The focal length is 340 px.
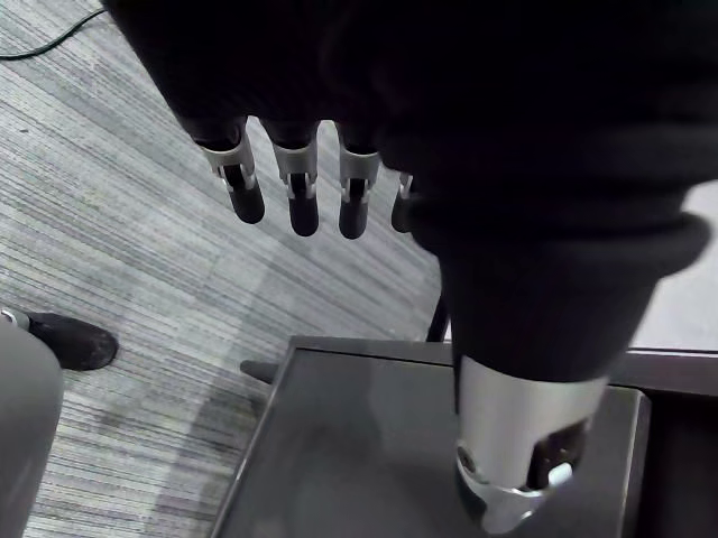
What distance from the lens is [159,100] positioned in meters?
0.550

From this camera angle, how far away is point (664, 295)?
53.7 cm

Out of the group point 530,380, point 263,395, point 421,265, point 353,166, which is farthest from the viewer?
point 421,265

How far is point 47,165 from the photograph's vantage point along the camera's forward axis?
1.545 ft

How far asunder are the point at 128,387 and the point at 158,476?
0.148 m

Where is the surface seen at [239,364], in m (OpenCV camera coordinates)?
(-0.227, 0.150, 0.599)

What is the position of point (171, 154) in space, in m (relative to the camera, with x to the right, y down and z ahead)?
(-0.322, -0.206, 0.555)

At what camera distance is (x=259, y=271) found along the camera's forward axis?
62.6cm

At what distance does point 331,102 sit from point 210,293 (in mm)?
576

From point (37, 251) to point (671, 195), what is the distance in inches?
25.31

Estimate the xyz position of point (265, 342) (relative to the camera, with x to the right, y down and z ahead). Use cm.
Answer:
(-19.0, 11.6, 62.6)

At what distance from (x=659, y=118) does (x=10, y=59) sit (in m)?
0.729

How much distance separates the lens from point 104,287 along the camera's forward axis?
1.634 feet

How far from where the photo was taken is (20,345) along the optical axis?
0.411 ft

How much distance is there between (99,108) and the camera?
50.7 cm

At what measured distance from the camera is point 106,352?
0.493 meters

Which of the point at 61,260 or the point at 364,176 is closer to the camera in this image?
the point at 364,176

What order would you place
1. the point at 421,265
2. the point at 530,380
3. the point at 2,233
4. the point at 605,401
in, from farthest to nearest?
1. the point at 421,265
2. the point at 2,233
3. the point at 605,401
4. the point at 530,380

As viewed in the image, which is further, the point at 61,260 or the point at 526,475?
the point at 61,260

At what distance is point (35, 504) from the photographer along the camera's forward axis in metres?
0.439

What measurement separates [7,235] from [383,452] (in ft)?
1.826

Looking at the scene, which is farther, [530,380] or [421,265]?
[421,265]

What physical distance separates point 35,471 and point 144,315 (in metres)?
0.462
